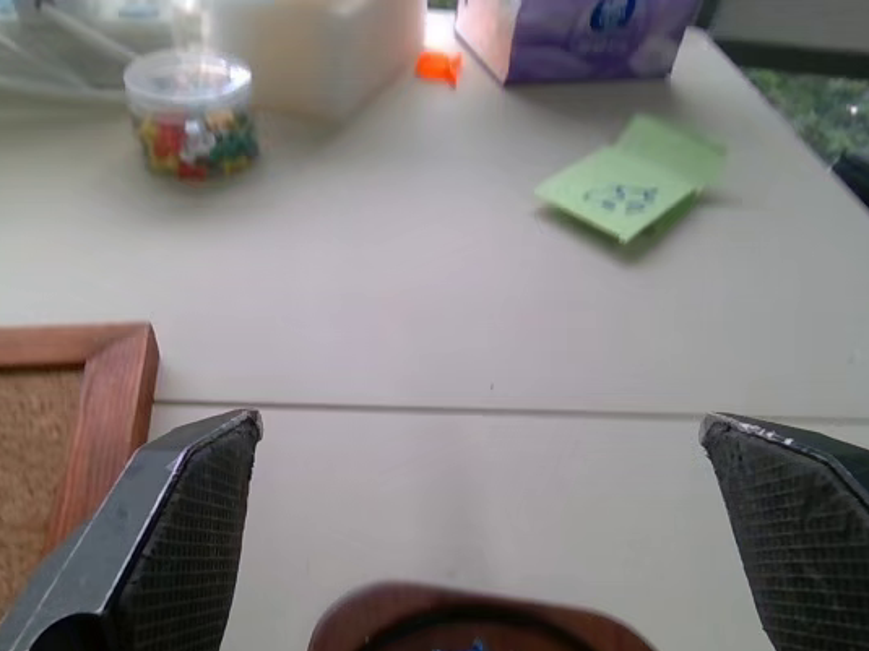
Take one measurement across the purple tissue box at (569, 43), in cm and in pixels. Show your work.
Real span ≈ 14.6 cm
Opposite edges: (463, 43), (679, 43)
Apparent span = 679 - 463 = 216 px
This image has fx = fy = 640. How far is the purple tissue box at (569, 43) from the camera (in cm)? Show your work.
Depth = focal length · real span / apparent span = 640 · 14.6 / 216 = 43.3 cm
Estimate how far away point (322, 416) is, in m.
0.209
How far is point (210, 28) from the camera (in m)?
0.338
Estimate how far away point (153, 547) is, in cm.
6.4
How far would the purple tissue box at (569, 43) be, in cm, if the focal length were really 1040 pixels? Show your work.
Depth = focal length · real span / apparent span = 1040 · 14.6 / 216 = 70.3 cm
